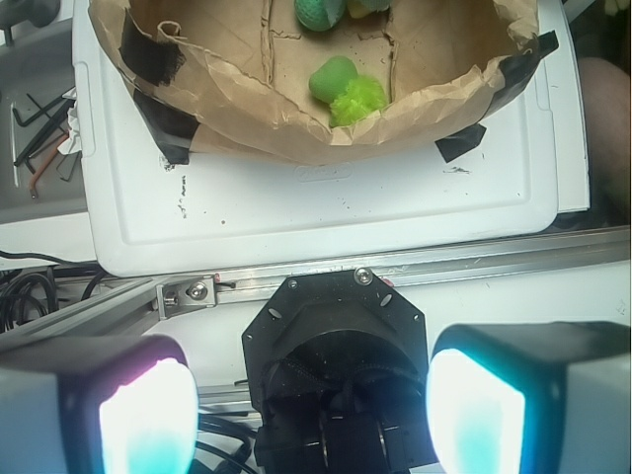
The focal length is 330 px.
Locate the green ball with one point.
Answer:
(317, 11)

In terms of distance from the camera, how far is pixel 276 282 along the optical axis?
0.963 ft

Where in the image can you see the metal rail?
[395, 265]

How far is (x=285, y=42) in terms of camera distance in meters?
0.27

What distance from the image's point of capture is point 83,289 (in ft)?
1.03

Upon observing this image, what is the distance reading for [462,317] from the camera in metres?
0.29

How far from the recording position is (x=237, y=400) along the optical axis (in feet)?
0.99

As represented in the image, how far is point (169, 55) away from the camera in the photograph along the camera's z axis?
5.86 inches
